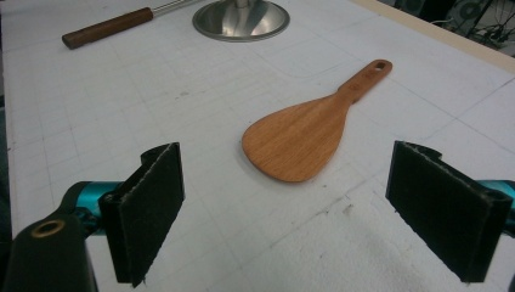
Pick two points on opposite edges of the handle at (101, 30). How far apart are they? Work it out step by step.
Physical span ≈ 12.5 cm
Opposite edges: (65, 43), (152, 13)
Apparent span = √((152 - 65)² + (43 - 13)²) = 92 px
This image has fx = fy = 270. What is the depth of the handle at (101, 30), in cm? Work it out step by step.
Distance from the camera = focal length · physical span / apparent span = 270 · 12.5 / 92 = 36.7 cm
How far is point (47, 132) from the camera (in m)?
0.25
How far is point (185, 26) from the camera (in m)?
0.39
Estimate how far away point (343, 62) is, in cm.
32.4
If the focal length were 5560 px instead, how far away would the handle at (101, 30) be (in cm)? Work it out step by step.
Distance from the camera = focal length · physical span / apparent span = 5560 · 12.5 / 92 = 755.4 cm
